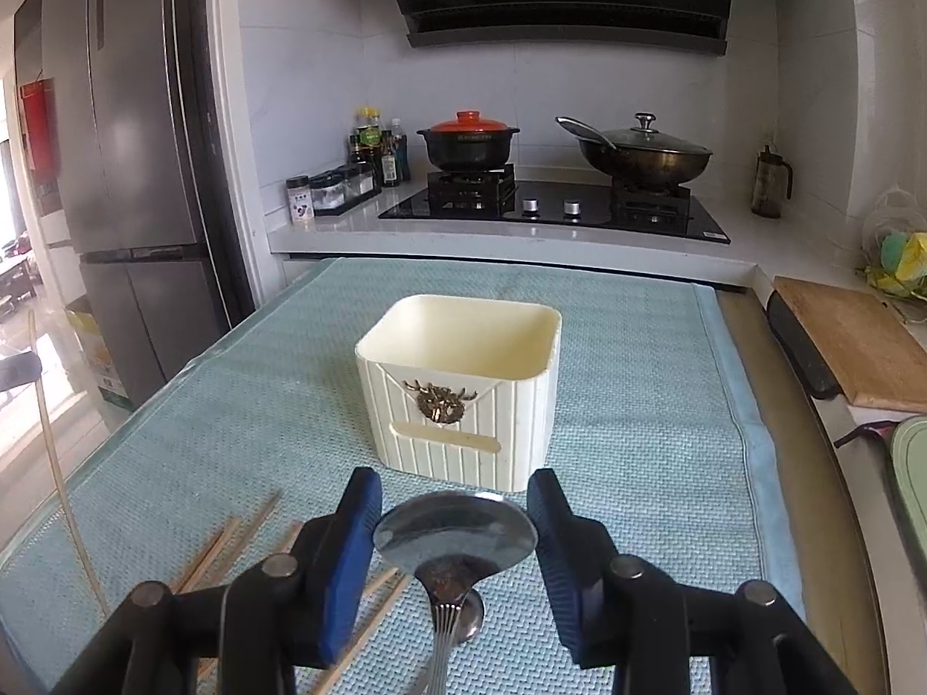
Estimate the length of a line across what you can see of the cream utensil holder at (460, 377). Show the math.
True span ~ 15.8 cm
Edge pixels: (361, 384), (554, 400)
Apparent span = sqrt((554 - 361)**2 + (400 - 384)**2) = 194 px
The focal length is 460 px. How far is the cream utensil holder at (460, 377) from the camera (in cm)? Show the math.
Depth = focal length * true span / apparent span = 460 * 15.8 / 194 = 37.5 cm
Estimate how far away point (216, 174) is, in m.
0.855
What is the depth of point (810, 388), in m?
0.422
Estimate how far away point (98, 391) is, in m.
1.850
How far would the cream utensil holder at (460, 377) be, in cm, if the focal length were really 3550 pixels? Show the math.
Depth = focal length * true span / apparent span = 3550 * 15.8 / 194 = 289.1 cm
